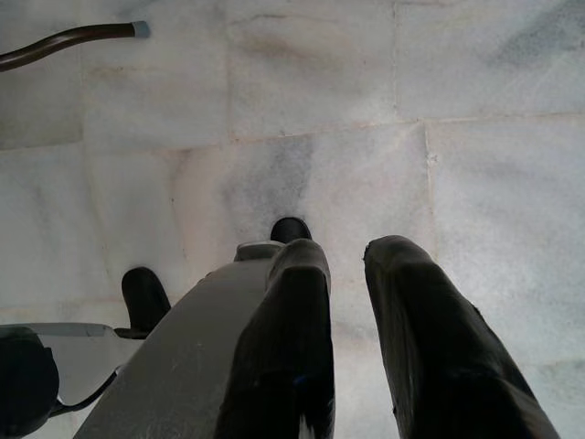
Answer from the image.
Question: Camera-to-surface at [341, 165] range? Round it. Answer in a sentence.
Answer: Looking through the camera, the surface at [341, 165] is about 25 inches away.

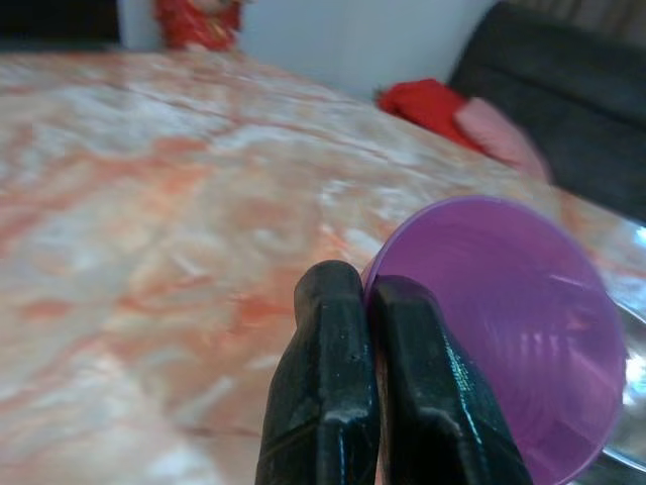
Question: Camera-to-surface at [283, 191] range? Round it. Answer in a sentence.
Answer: Looking through the camera, the surface at [283, 191] is about 17 inches away.

